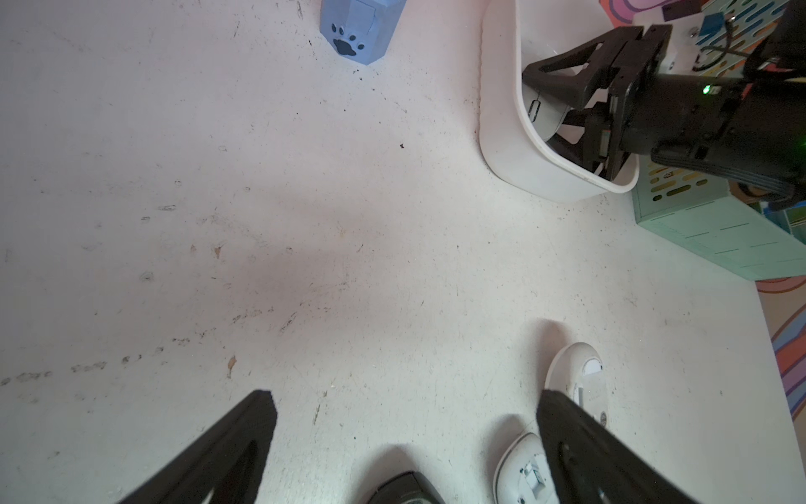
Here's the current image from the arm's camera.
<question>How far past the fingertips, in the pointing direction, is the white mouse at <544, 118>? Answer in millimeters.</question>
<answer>About 250 mm</answer>
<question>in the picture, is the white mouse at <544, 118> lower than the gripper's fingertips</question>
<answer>No</answer>
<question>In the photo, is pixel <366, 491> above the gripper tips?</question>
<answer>No</answer>
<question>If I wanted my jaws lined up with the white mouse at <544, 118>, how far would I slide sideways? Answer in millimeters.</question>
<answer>Right 143 mm</answer>
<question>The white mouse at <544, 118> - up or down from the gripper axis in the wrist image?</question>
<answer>Up</answer>
